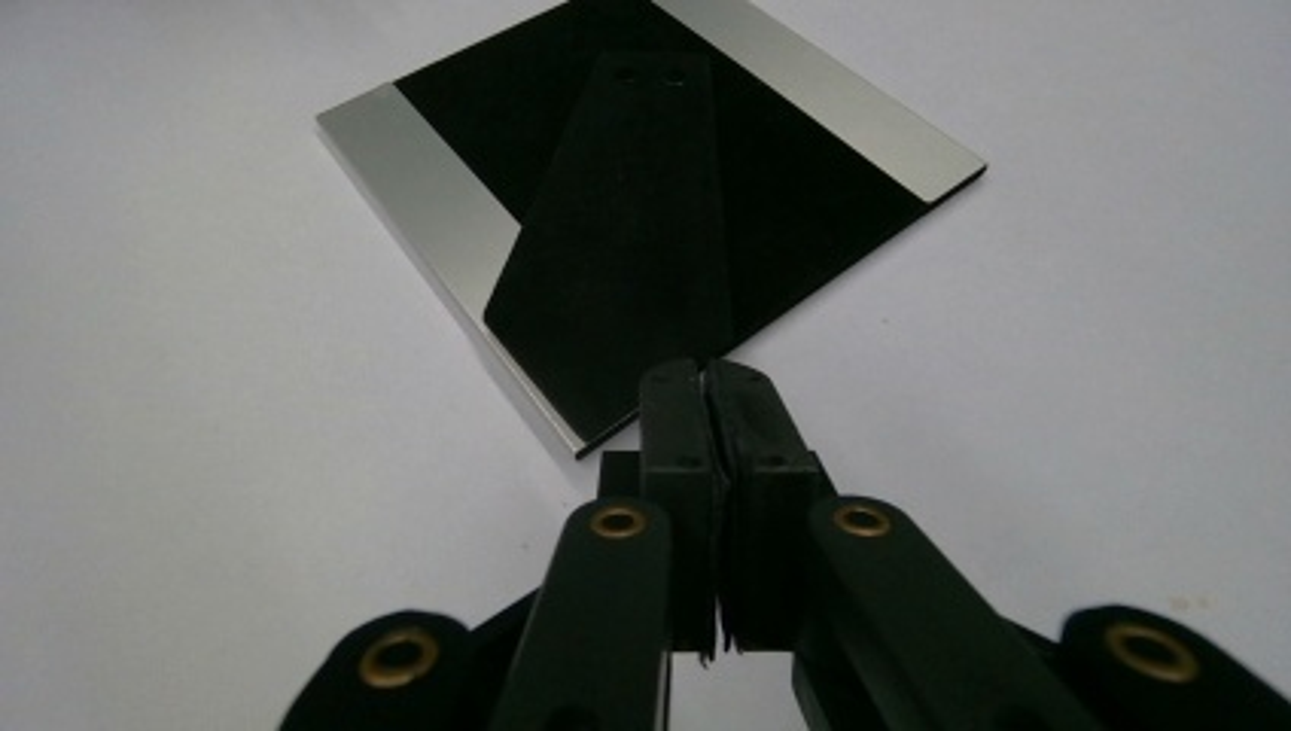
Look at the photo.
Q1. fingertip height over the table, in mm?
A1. 55 millimetres

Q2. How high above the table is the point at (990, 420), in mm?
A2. 0 millimetres

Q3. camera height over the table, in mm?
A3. 155 millimetres

